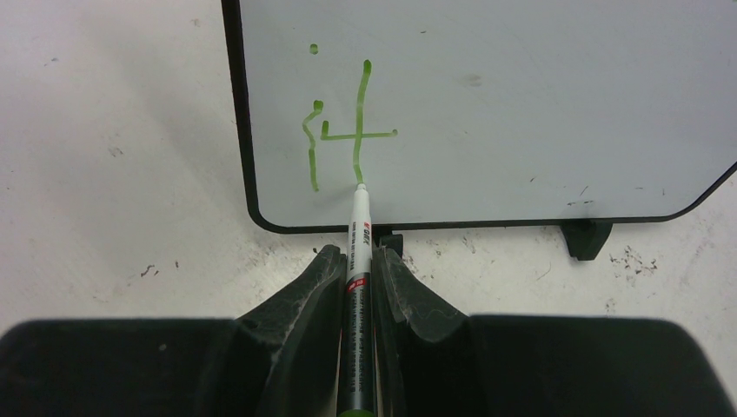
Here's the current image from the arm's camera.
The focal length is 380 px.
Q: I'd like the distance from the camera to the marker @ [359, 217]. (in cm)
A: approximately 17.1 centimetres
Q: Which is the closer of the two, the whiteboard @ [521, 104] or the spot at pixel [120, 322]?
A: the spot at pixel [120, 322]
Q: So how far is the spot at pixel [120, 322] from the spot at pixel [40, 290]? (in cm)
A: approximately 23.6 centimetres
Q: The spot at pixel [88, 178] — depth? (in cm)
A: approximately 23.3 centimetres
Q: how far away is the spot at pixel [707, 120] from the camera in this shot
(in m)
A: approximately 0.197 metres
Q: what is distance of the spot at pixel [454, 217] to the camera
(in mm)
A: approximately 234 millimetres
